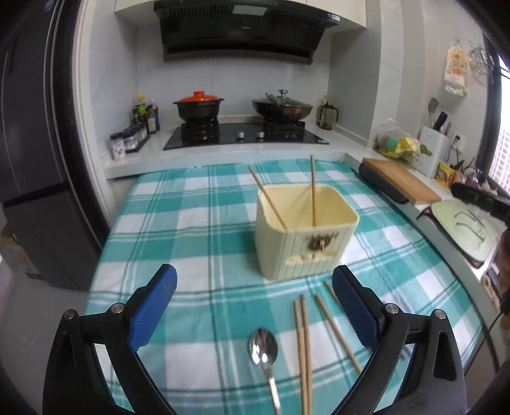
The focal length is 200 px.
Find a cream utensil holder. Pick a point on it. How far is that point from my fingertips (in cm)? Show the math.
Where the fingertips would meet: pixel (253, 262), depth ≈ 13.1 cm
Cream utensil holder: pixel (303, 250), depth ≈ 29.8 cm
Forward = object depth - fingertip depth = 29.8 - 13.1 = 16.7 cm
Right of the fingertips ≈ 7.9 cm
Down from the fingertips ≈ 2.6 cm
Straight-line distance = sqrt(forward^2 + right^2 + down^2) = sqrt(16.7^2 + 7.9^2 + 2.6^2) = 18.7 cm
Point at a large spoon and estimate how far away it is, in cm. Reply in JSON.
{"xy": [263, 348], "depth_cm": 22.5}
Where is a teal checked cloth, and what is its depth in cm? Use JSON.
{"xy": [192, 219], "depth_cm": 47.0}
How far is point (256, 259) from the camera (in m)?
0.383
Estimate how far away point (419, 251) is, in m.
0.392
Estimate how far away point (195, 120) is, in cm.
83.2
